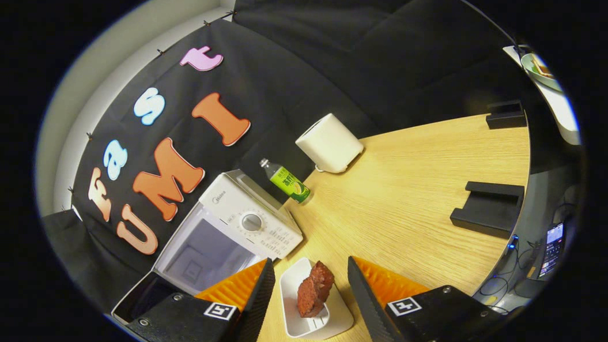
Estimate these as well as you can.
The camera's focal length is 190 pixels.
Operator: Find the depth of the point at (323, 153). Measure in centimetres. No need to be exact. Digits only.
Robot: 50
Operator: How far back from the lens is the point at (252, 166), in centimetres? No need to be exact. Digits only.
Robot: 83
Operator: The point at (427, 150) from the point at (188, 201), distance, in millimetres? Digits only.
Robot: 945
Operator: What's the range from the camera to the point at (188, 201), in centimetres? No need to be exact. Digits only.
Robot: 76
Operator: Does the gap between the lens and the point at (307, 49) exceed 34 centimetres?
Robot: Yep.
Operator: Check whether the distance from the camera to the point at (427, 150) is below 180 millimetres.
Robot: Nope.
